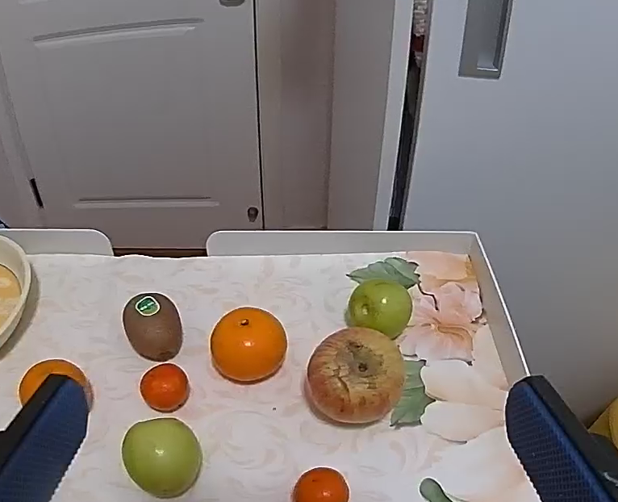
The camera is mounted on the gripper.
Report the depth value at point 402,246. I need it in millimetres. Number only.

484

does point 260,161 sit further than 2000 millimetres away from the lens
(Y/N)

N

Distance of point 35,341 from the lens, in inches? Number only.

15.9

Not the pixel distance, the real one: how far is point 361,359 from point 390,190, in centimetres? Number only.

24.9

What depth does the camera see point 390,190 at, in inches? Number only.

21.1

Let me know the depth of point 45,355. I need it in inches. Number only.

15.5

